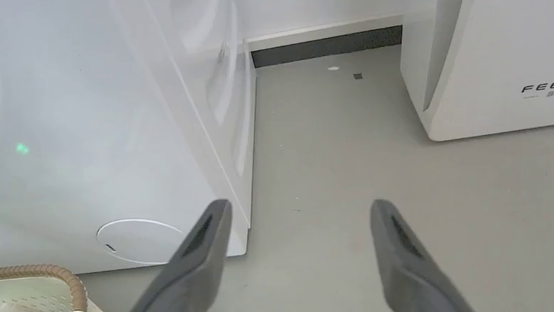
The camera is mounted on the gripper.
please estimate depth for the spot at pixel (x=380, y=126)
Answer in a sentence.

I'd estimate 63.9 cm.

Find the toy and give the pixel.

This photo doesn't show any toy.

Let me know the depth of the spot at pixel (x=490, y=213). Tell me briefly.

47.4 cm from the camera.

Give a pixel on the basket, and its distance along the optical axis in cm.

(x=54, y=278), 35.9 cm

